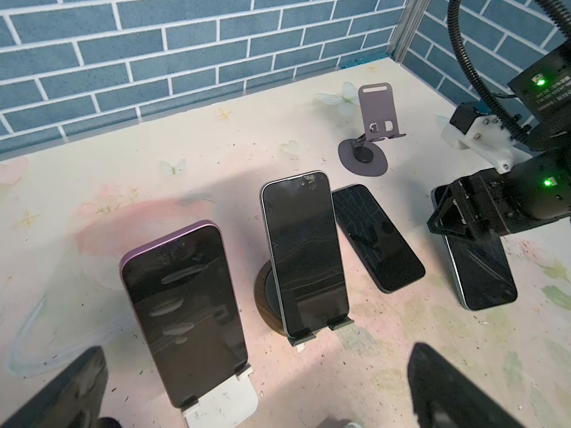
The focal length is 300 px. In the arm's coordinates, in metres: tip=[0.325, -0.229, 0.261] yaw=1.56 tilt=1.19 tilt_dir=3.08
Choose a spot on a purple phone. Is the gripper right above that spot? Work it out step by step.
Purple phone: pixel (173, 272)
Where the gripper would land: (226, 423)
Error right in the image ≈ -0.046 m
Error up in the image ≈ 0.067 m
Image right, in the arm's axes = (cos(yaw), sin(yaw)) = (cos(1.56), sin(1.56)) = (0.011, 1.000)
Image up, in the arm's axes = (-sin(yaw), cos(yaw)) = (-1.000, 0.011)
Move = error right × image right + error up × image up = -0.046 × (0.011, 1.000) + 0.067 × (-1.000, 0.011) = (-0.068, -0.045) m
New position = tip + move = (0.325, -0.229) + (-0.068, -0.045) = (0.257, -0.274) m
Length of the move = √((-0.068)² + (-0.045)²) = 0.082 m
Lined up (within 0.02 m)? 0.082 ≥ 0.02, so no
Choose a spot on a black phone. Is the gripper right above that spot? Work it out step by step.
Black phone: pixel (391, 262)
Where the gripper would land: (226, 423)
Error right in the image ≈ 0.201 m
Error up in the image ≈ 0.153 m
Image right, in the arm's axes = (cos(yaw), sin(yaw)) = (cos(1.56), sin(1.56)) = (0.011, 1.000)
Image up, in the arm's axes = (-sin(yaw), cos(yaw)) = (-1.000, 0.011)
Move = error right × image right + error up × image up = 0.201 × (0.011, 1.000) + 0.153 × (-1.000, 0.011) = (-0.151, 0.203) m
New position = tip + move = (0.325, -0.229) + (-0.151, 0.203) = (0.174, -0.026) m
Length of the move = √((-0.151)² + 0.203²) = 0.253 m
Lined up (within 0.02 m)? 0.253 ≥ 0.02, so no
